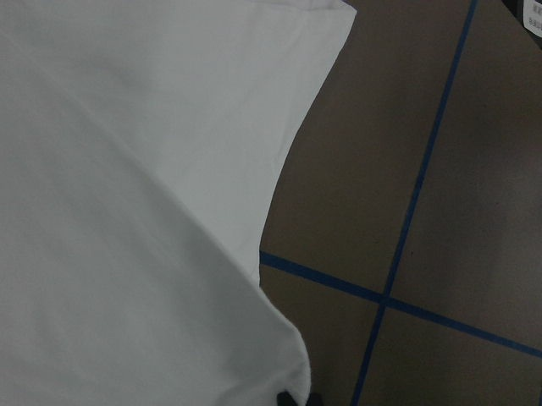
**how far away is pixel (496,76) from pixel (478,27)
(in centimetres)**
6.8 centimeters

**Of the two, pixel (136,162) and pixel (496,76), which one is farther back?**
pixel (496,76)

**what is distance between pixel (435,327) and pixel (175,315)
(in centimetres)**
31.5 centimeters

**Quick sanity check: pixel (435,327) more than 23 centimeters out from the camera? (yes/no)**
yes

